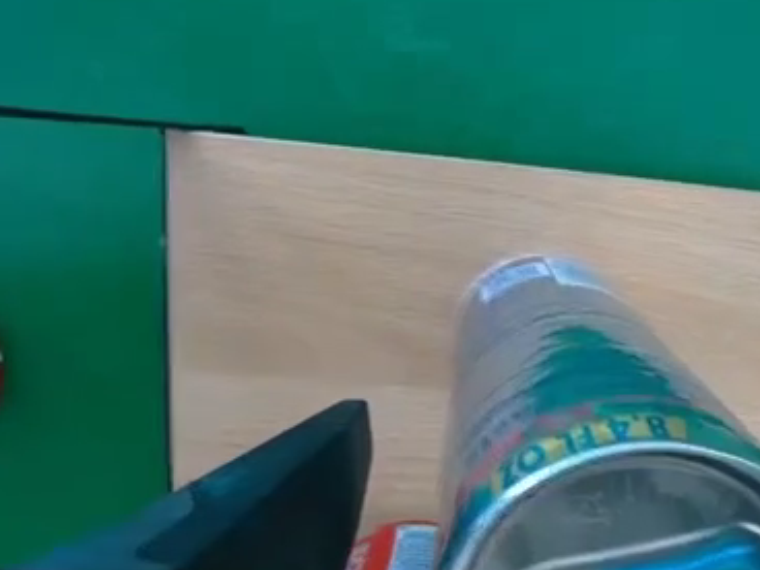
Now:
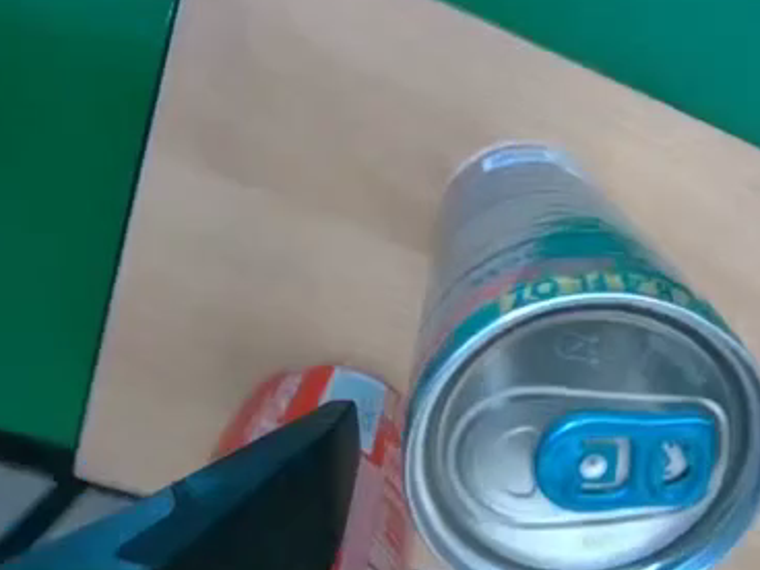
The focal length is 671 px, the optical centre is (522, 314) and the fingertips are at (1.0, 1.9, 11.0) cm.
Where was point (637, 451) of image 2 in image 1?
out of view
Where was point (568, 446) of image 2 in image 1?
out of view
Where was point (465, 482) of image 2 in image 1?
out of view
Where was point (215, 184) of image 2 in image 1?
[243, 384]
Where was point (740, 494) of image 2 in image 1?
out of view
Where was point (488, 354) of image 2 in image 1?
[494, 541]
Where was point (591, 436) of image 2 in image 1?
out of view
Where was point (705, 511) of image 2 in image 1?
out of view
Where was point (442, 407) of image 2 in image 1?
out of view
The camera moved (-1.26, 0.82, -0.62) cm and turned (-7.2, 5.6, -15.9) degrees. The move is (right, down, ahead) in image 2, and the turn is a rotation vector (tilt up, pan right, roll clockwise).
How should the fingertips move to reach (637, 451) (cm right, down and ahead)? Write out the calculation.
Same point in image 1: out of view, so can't triangulate
Depth by eye ≈ 9.3 cm
Right of the camera = (x - centre x) * depth / focal length = (637 - 522) * 9.3 / 671 = 1.6 cm
Down from the camera = (y - centre y) * depth / focal length = (451 - 314) * 9.3 / 671 = 1.9 cm
Offset = (right, down, depth) - fingertips = (1.6, 1.9, 9.3) - (1.0, 1.9, 11.0) = (0.6, 0.0, -1.7) cm
Would the fingertips close on that exact spot? yes
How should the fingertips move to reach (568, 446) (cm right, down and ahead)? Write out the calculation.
Same point in image 1: out of view, so can't triangulate
Depth by eye ≈ 9.1 cm
Right of the camera = (x - centre x) * depth / focal length = (568 - 522) * 9.1 / 671 = 0.6 cm
Down from the camera = (y - centre y) * depth / focal length = (446 - 314) * 9.1 / 671 = 1.8 cm
Offset = (right, down, depth) - fingertips = (0.6, 1.8, 9.1) - (1.0, 1.9, 11.0) = (-0.4, -0.1, -1.9) cm
Would the fingertips close on that exact spot? yes
